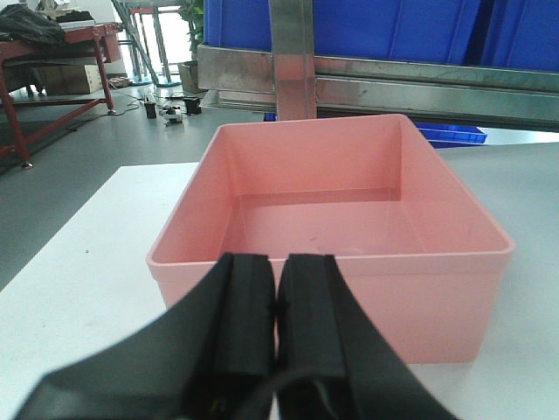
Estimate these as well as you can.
<question>does the spot at pixel 272,360 exceed 5 cm in distance from the camera
Write 1 for yes and 0 for no.</question>
<answer>1</answer>
<question>What's the length of the vector from the spot at pixel 83,215 to the spot at pixel 272,360?</question>
<answer>56.1 cm</answer>
<question>How far does the spot at pixel 65,337 lie from the point of view of this shot?</question>
<answer>37.9 cm</answer>
<question>distance the spot at pixel 155,213 and the spot at pixel 65,337</question>
<answer>21.6 cm</answer>
